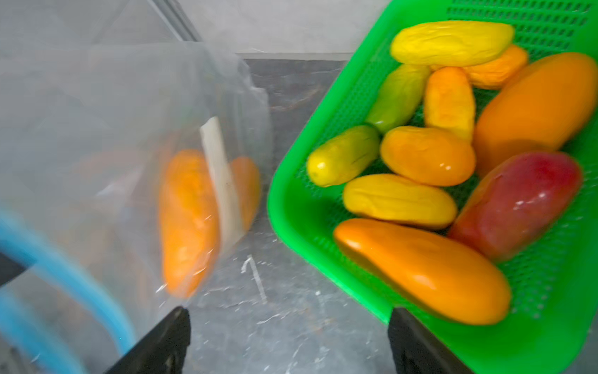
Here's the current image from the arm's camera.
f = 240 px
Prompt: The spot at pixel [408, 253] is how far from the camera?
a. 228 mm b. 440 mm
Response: a

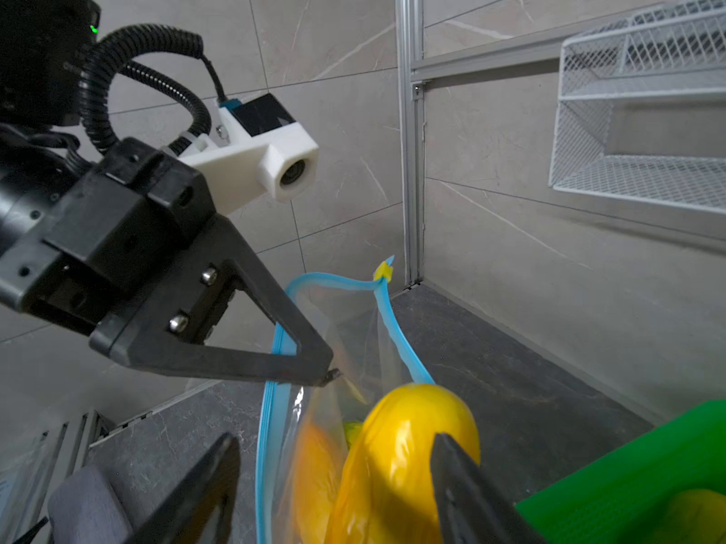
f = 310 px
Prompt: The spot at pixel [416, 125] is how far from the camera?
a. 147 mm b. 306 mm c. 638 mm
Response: c

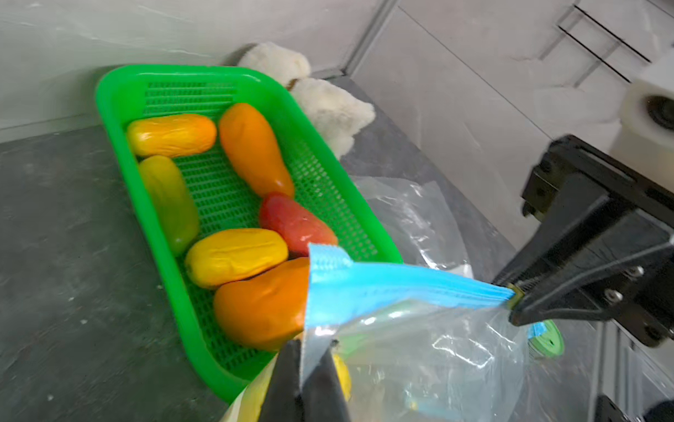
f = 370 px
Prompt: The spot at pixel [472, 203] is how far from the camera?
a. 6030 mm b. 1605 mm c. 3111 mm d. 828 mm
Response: d

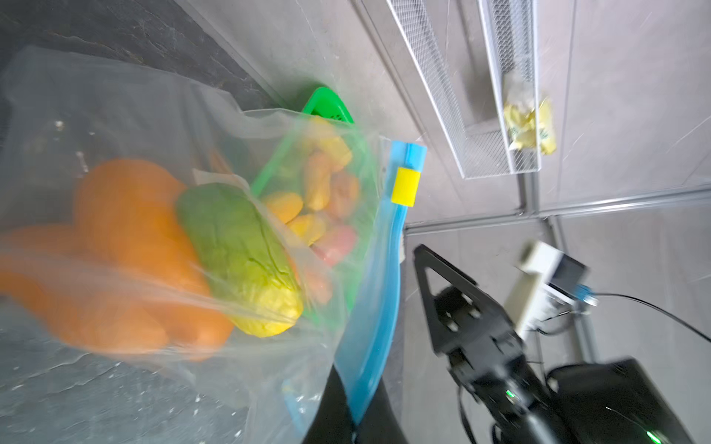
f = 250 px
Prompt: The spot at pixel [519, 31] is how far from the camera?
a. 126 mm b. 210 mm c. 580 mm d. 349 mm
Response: d

